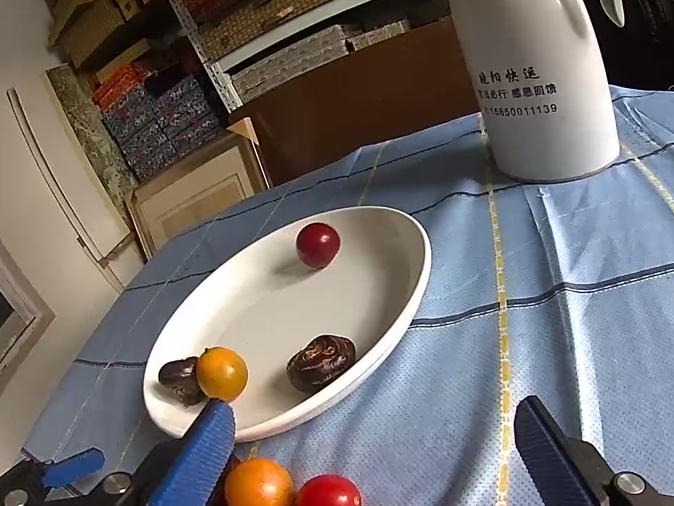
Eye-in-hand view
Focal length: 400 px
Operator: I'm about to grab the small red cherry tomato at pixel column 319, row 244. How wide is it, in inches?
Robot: Maybe 1.5 inches.
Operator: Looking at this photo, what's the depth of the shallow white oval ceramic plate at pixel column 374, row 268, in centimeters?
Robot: Roughly 33.3 centimeters from the viewpoint.
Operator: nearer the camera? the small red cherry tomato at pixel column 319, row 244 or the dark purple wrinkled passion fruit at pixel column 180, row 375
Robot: The dark purple wrinkled passion fruit is closer.
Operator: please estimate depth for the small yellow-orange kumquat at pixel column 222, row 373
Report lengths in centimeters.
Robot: I'd say 25.2 centimeters.
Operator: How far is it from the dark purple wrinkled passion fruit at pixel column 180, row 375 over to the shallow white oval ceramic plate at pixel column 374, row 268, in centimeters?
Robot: The distance is about 17.7 centimeters.
